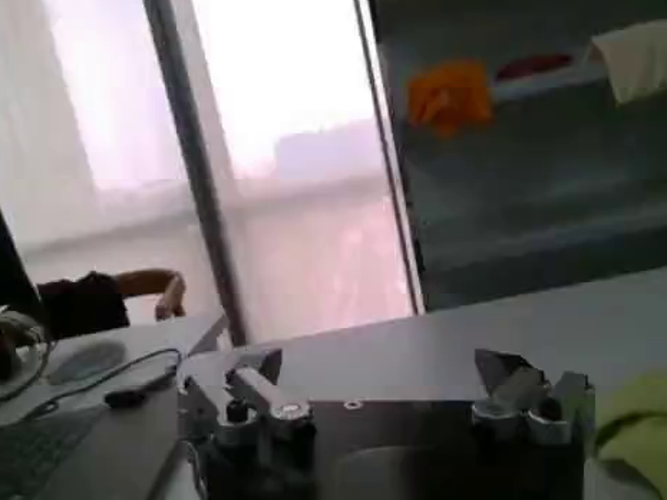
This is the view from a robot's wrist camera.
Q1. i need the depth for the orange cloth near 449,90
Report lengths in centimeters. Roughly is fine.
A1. ~105 cm.

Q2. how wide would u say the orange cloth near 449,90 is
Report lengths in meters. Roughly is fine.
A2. ~0.18 m.

